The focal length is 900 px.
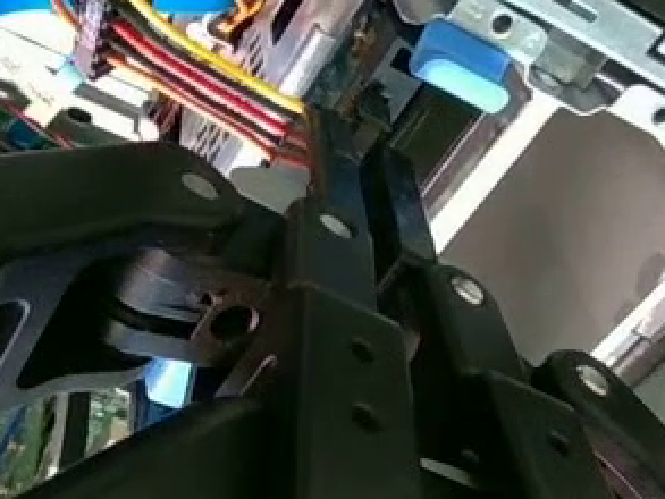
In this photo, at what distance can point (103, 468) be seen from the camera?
0.077m

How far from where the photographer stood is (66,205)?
0.097 metres

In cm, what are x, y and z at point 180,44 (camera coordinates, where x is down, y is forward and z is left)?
(-3.4, 14.8, 2.5)

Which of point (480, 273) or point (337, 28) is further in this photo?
point (480, 273)

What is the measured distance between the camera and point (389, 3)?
0.157 metres

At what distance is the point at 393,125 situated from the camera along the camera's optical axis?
0.525 feet

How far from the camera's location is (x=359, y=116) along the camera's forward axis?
0.512 ft

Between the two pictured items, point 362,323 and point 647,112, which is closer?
point 362,323

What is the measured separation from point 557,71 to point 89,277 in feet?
0.289

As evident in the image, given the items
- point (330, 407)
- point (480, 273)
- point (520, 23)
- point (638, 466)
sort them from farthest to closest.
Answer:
point (480, 273), point (520, 23), point (638, 466), point (330, 407)

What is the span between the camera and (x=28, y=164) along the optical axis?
0.099 m

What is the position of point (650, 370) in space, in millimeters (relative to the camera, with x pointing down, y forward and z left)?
(24, 179, -62)

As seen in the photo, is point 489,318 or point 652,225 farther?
point 652,225

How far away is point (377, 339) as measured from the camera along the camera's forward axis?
0.325ft

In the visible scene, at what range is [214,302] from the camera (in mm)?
114

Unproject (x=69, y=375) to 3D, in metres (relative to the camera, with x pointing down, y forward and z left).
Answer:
(0.016, 0.112, 0.033)

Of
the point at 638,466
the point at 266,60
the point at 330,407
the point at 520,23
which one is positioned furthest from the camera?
the point at 266,60

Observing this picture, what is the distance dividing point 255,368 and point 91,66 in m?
0.075

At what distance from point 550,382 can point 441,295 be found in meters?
0.018

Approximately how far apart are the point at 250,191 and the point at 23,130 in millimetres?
153

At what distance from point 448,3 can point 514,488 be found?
82 millimetres

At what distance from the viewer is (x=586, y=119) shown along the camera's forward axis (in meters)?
0.246

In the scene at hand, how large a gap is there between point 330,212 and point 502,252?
0.150 m
